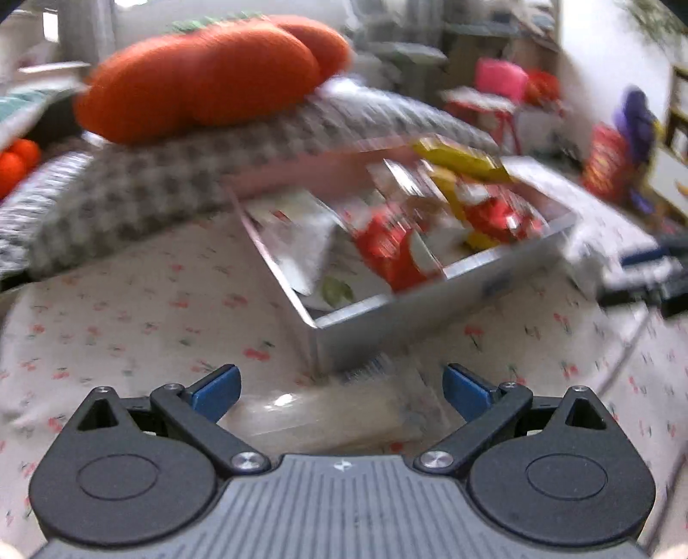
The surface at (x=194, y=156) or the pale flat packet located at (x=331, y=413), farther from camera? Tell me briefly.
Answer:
The surface at (x=194, y=156) lies farther out.
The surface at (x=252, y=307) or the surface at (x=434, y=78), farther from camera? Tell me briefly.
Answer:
The surface at (x=434, y=78), by depth.
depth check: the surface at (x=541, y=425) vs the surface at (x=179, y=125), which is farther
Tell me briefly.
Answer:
The surface at (x=179, y=125) lies farther out.
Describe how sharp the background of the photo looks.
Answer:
Blurry and out of focus.
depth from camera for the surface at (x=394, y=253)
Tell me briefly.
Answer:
It's 14.8 cm away.
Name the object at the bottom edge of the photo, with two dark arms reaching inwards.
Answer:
A robot gripper.
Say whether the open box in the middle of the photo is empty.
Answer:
No, it holds packets.
